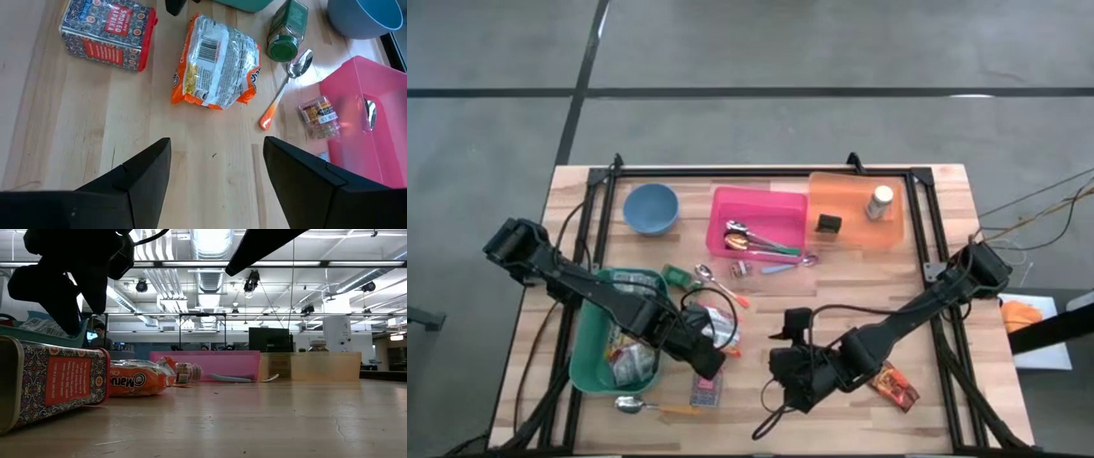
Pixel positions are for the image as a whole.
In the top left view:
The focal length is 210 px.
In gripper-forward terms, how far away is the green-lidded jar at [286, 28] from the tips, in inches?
9.5 inches
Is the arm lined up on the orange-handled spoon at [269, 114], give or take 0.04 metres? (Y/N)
N
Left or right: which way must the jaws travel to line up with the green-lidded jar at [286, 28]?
right
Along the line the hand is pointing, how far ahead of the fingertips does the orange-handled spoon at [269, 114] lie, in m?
0.181 metres
